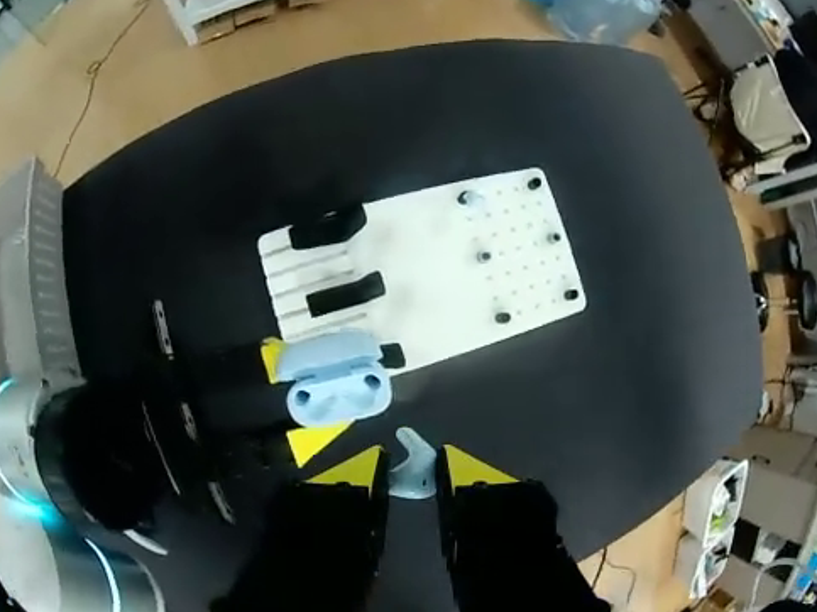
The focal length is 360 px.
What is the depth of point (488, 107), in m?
0.344
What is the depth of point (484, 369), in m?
0.340
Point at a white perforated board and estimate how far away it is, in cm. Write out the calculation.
Position in the image: (423, 239)
Opposite edges: (398, 196), (446, 357)
Size in pixels = √((446 - 398)² + (357 - 196)²) = 168 px
True size ≈ 15.6 cm
Distance from the camera = focal length · true size / size in pixels = 360 · 15.6 / 168 = 33.4 cm
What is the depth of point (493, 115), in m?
0.345
